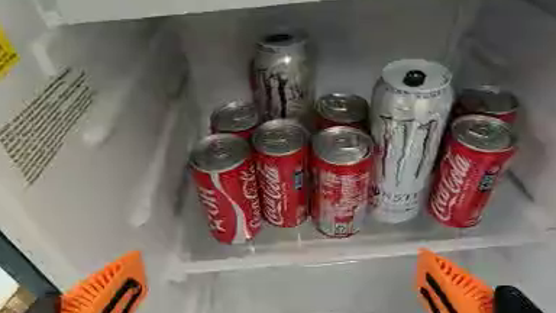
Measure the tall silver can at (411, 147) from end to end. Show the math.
Actual span ≈ 15.1 cm
Endpoints: (411, 60), (411, 218)
Apparent span = 218 - 60 = 158 px
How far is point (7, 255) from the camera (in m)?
0.182
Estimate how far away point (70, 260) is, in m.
0.202
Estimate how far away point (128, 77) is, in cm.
29.1
